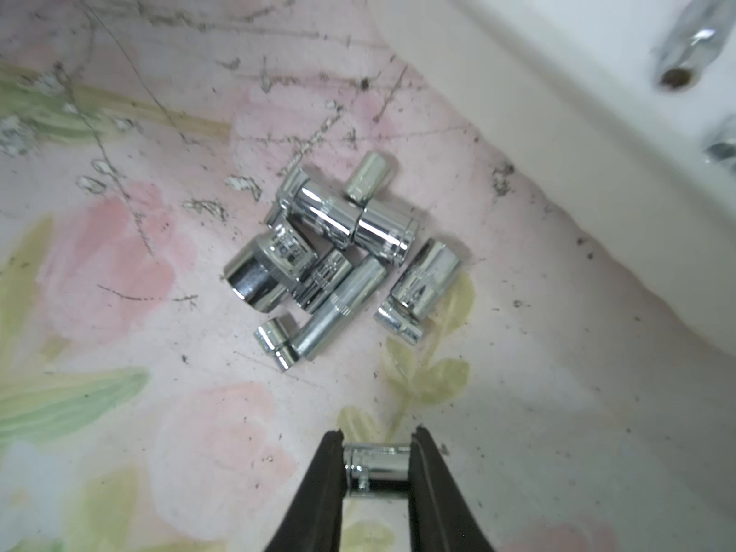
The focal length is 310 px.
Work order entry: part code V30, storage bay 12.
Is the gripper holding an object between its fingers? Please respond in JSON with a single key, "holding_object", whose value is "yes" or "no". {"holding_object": "yes"}
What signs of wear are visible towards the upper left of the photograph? Dark scratches, cracks and chipped patches are visible there.
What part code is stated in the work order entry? The part code is V30.
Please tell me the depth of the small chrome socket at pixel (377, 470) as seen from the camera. roughly 8.6 cm
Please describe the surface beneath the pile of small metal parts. The parts rest on a worn, pale surface with a floral design.
